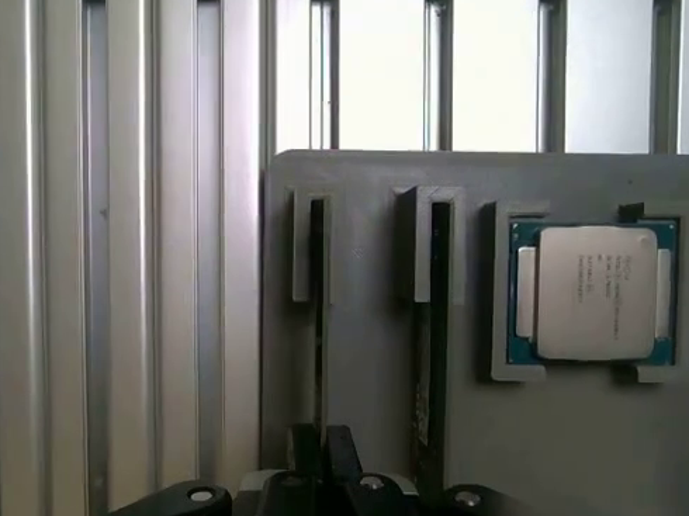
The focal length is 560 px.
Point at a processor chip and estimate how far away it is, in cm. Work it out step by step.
Pixel: (596, 302)
Endpoints: (596, 225), (596, 360)
Size in pixels = 360 - 225 = 135 px
Real size ~ 4.2 cm
Distance from the camera = focal length * real size / size in pixels = 560 * 4.2 / 135 = 17.4 cm
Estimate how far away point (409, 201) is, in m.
0.172
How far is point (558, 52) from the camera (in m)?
0.193
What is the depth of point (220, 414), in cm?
19.7
